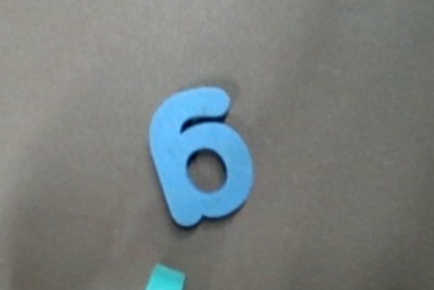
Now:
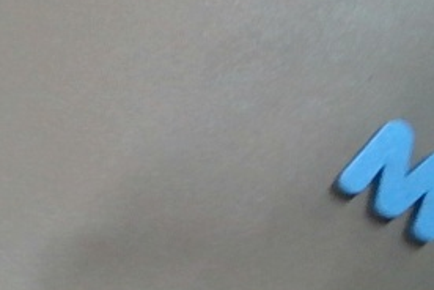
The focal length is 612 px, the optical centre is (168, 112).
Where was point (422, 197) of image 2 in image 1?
out of view
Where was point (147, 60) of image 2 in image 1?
out of view
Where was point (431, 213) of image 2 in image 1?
out of view
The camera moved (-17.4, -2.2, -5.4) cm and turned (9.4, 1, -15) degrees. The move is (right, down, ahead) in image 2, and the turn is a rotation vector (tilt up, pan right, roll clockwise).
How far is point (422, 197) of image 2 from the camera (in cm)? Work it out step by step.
Match in image 1: out of view, so can't triangulate
Depth by eye ≈ 21.2 cm
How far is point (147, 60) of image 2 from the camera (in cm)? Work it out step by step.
Match in image 1: out of view, so can't triangulate
Depth by eye ≈ 22.8 cm
